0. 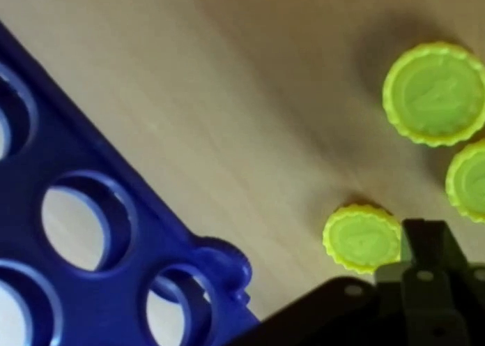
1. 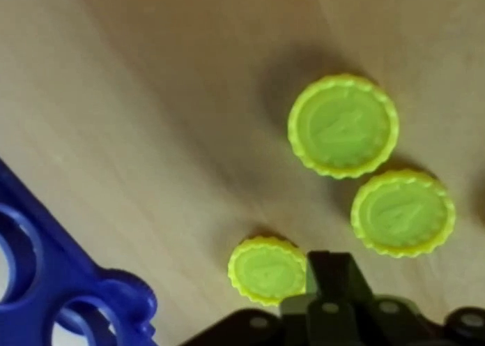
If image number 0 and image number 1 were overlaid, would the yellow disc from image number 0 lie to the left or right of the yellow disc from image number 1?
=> right
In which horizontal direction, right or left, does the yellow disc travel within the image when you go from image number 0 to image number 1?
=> left
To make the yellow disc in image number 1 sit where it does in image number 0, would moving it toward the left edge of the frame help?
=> no
